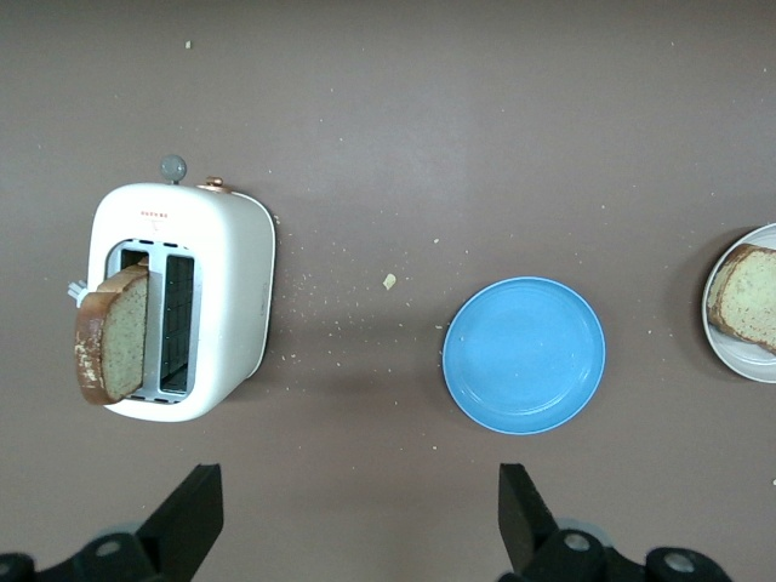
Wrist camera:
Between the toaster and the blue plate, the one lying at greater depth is the blue plate.
